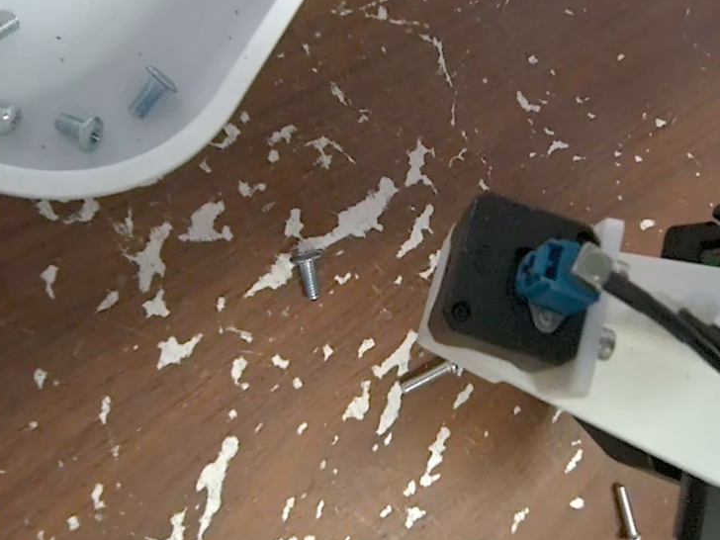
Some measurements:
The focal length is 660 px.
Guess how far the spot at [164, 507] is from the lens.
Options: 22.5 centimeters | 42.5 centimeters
22.5 centimeters
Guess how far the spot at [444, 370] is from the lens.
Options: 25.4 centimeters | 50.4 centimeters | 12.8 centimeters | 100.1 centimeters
25.4 centimeters
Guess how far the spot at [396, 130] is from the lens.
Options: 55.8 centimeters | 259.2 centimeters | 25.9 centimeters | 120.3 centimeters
25.9 centimeters
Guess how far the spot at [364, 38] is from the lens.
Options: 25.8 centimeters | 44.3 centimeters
25.8 centimeters
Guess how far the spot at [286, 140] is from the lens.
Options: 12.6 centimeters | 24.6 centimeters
24.6 centimeters
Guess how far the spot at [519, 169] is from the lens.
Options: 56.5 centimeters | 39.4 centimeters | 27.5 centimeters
27.5 centimeters
